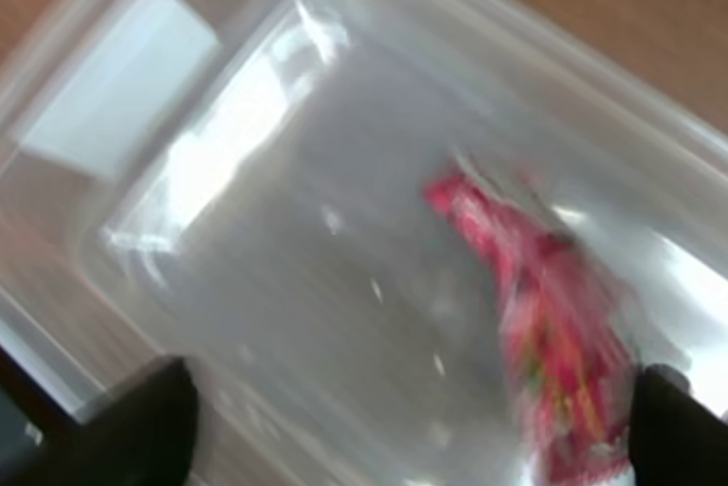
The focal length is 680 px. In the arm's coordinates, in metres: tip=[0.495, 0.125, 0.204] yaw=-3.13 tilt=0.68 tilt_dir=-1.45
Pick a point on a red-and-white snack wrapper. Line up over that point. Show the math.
Red-and-white snack wrapper: at (548, 339)
Going straight down, the gripper lands at: (450, 335)
Offset right in the picture ≈ 0.036 m
Offset up in the picture ≈ 0.001 m
Picture right, in the arm's axes = (cos(yaw), sin(yaw)) = (cos(-3.13), sin(-3.13)) = (-1.000, -0.012)
Picture up, in the arm's axes = (-sin(yaw), cos(yaw)) = (0.012, -1.000)
Move = offset right × picture right + offset up × picture up = 0.036 × (-1.000, -0.012) + 0.001 × (0.012, -1.000) = (-0.036, -0.001) m
Goal = tip + move = (0.495, 0.125) + (-0.036, -0.001) = (0.459, 0.124) m
Length of the move = √((-0.036)² + (-0.001)²) = 0.036 m
Lined up already (within 0.02 m)? 0.036 ≥ 0.02, so no
